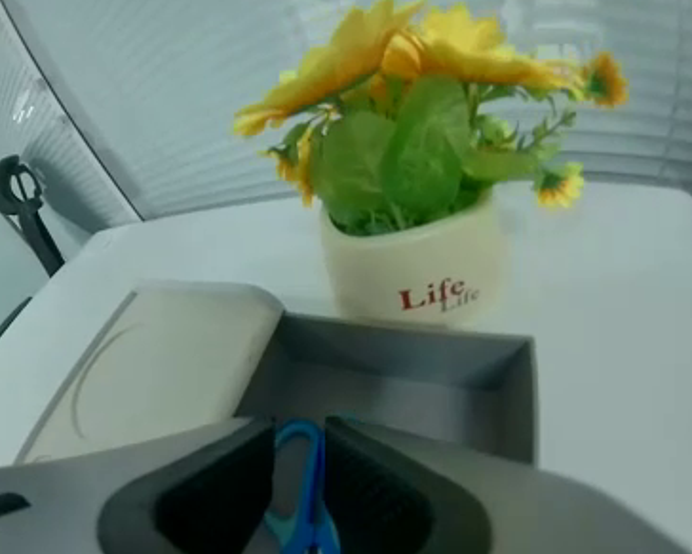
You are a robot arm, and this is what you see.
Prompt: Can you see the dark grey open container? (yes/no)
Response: Yes

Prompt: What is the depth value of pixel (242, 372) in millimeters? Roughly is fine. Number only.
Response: 114

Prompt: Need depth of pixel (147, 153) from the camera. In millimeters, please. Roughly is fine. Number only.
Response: 413

